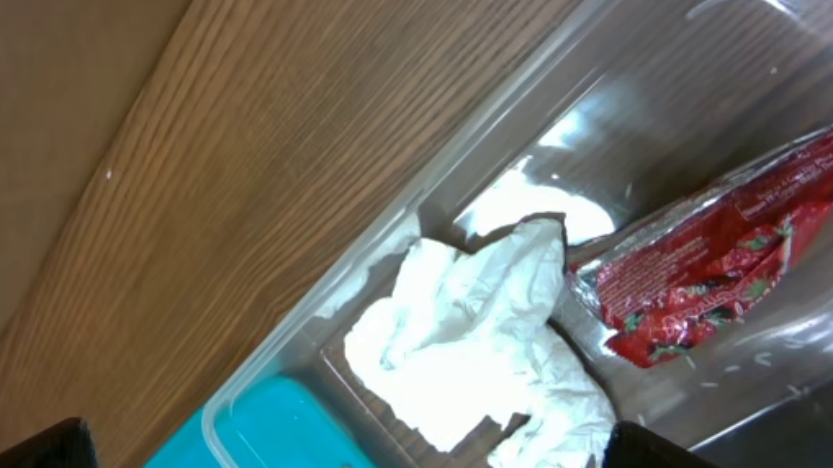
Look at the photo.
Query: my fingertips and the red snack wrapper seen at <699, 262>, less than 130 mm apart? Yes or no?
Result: No
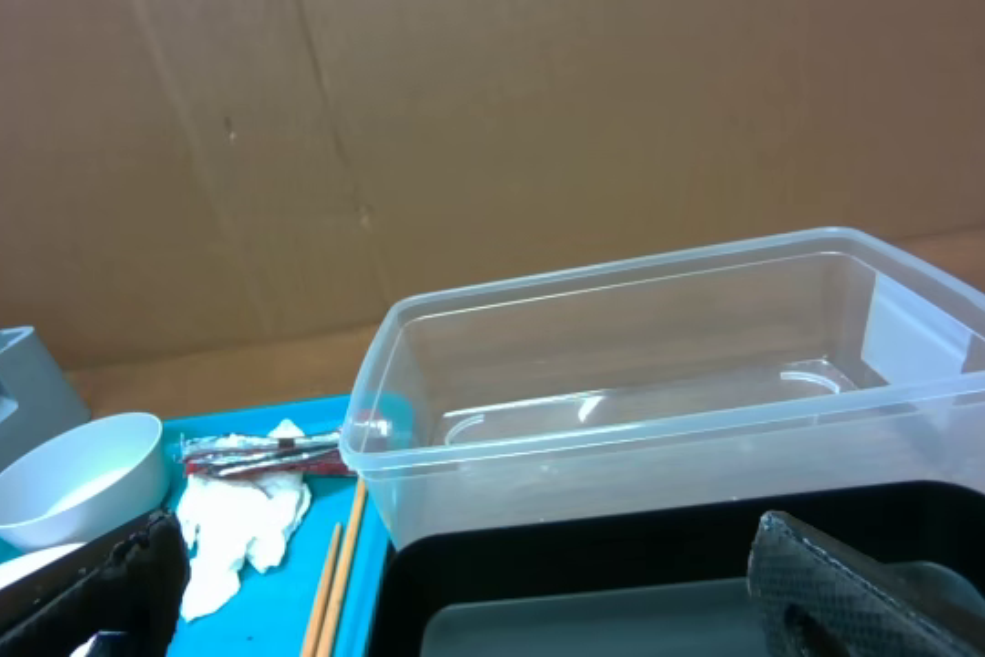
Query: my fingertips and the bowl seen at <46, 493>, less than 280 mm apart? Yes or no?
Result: No
